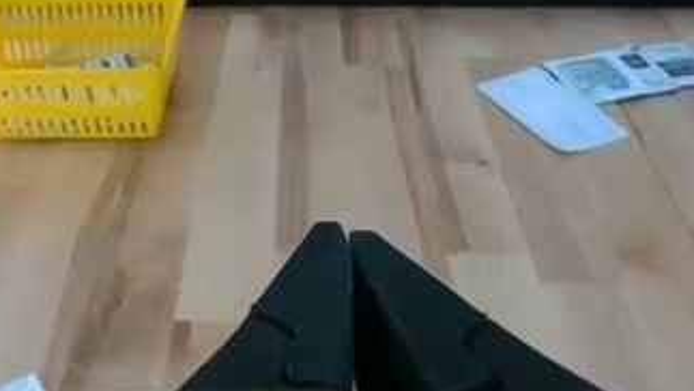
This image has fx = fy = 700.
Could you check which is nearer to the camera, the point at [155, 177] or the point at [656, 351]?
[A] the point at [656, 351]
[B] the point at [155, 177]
[A] the point at [656, 351]
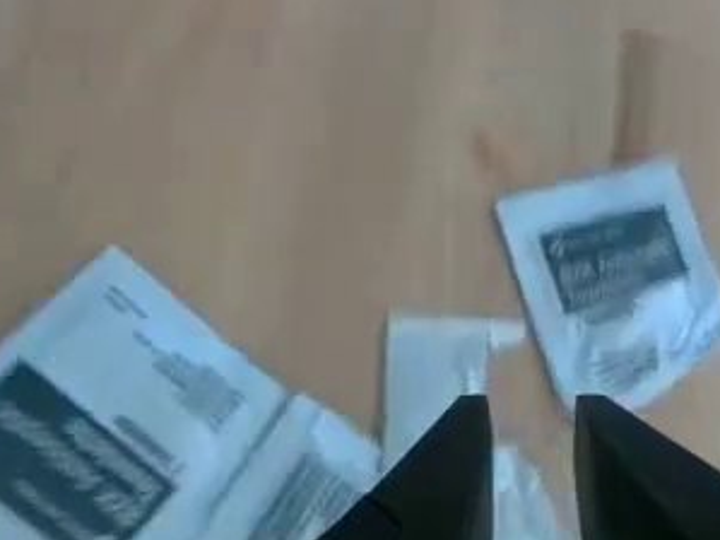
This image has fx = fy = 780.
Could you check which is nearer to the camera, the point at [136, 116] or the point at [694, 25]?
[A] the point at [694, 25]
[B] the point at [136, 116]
[B] the point at [136, 116]
